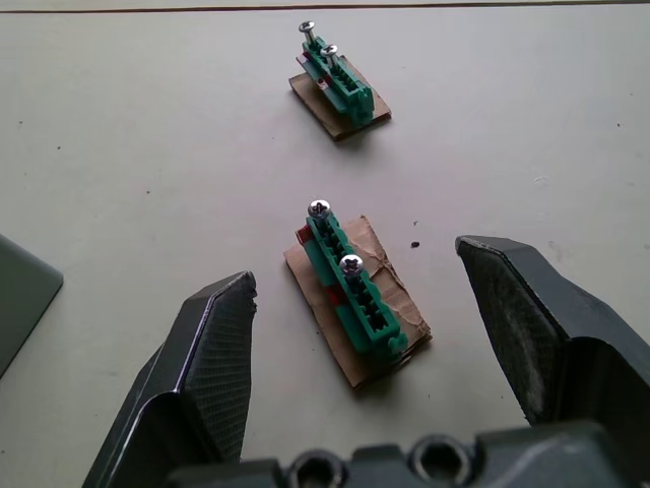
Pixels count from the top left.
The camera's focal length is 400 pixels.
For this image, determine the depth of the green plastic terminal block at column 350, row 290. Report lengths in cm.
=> Depth: 10 cm.
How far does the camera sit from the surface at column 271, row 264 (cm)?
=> About 13 cm.
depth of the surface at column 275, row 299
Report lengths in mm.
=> It's roughly 119 mm from the lens.
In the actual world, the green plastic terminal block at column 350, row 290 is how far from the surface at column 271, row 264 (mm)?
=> I get 34 mm.
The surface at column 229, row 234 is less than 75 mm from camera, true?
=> No
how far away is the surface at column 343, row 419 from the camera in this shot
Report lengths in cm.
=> Maybe 10 cm.
